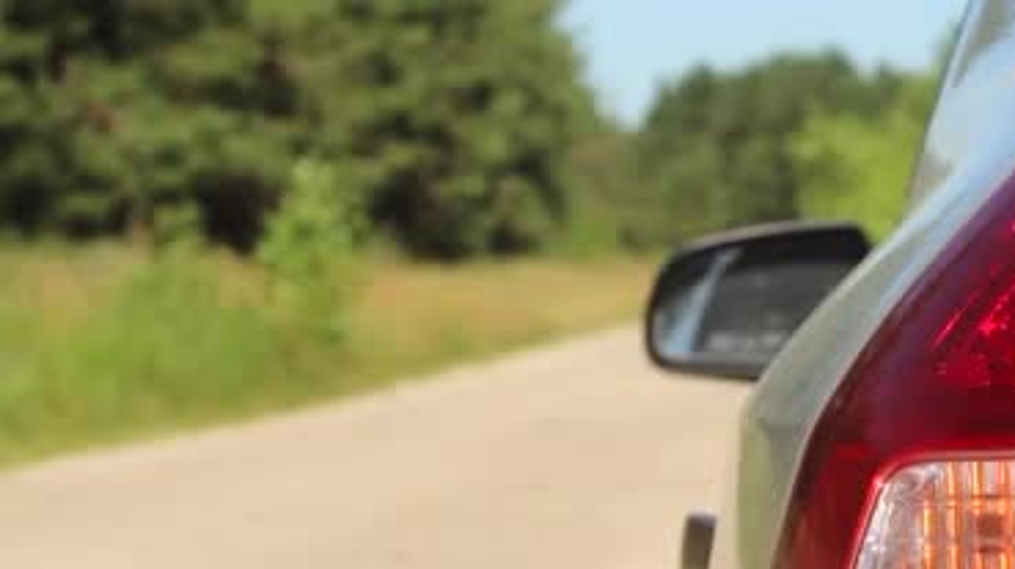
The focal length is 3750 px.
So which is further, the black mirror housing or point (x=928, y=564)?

black mirror housing

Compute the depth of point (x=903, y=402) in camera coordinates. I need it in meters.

2.6

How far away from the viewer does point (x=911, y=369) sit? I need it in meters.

2.6

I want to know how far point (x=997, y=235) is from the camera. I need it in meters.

2.6

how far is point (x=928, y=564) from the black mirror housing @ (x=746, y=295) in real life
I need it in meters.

0.7

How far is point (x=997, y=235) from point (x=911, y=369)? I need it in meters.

0.1

